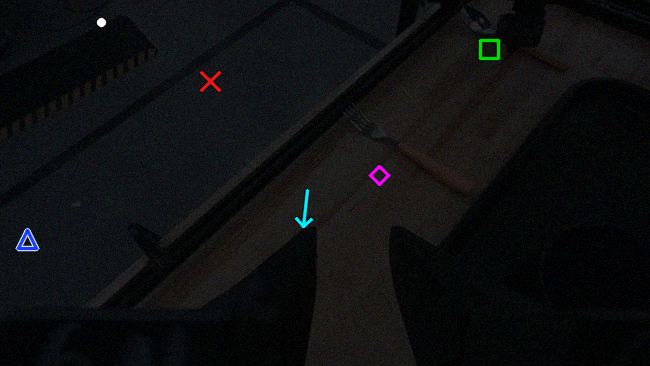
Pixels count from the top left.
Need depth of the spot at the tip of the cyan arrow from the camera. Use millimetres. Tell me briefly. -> It's 415mm away.
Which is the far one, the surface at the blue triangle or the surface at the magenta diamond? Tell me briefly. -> The surface at the blue triangle is more distant.
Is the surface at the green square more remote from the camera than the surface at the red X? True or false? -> false
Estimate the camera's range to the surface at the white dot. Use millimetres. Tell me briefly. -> About 2015mm from the camera.
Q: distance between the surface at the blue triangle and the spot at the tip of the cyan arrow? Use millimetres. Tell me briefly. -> Roughly 1585mm in a straight line.
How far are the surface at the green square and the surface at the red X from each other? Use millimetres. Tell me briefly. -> They're about 1517mm apart.
